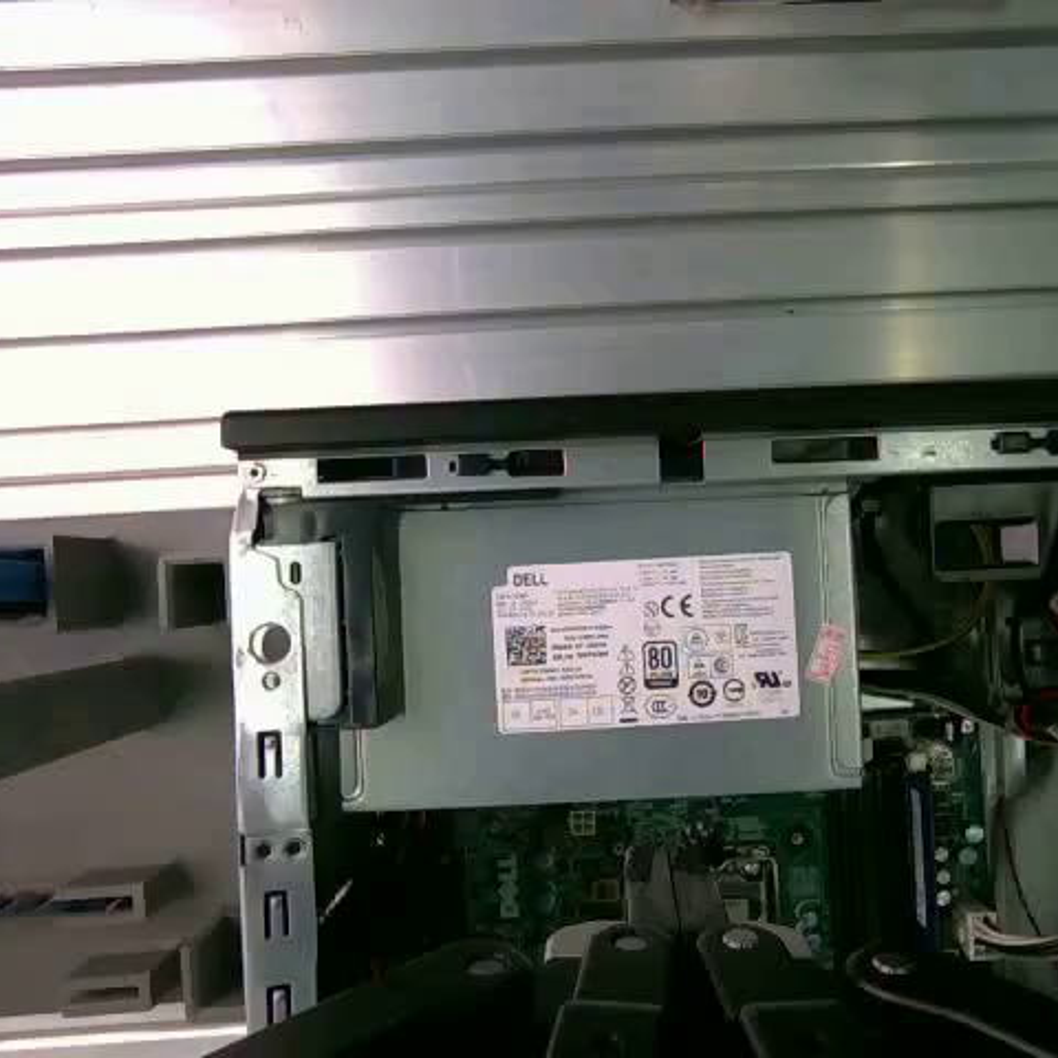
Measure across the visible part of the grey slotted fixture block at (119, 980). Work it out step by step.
Actual size ≈ 2.3 cm
Edge pixels: (117, 952), (122, 1012)
Size in pixels = sqrt((122 - 117)^2 + (1012 - 952)^2) = 60 px
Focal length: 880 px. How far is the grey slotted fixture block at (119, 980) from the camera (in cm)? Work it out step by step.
Distance = focal length * actual size / size in pixels = 880 * 2.3 / 60 = 33.7 cm
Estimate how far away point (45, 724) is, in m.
0.291
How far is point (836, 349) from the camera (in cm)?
38.7
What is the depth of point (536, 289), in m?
0.385
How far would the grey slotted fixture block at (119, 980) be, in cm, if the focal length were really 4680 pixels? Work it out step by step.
Distance = focal length * actual size / size in pixels = 4680 * 2.3 / 60 = 179.4 cm
